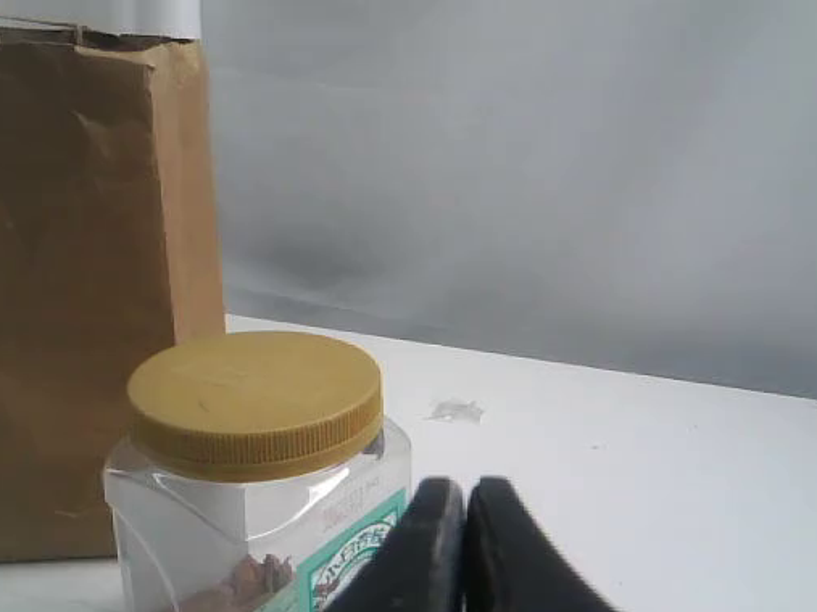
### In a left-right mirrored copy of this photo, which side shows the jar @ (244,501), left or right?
right

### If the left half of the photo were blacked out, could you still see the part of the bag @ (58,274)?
no

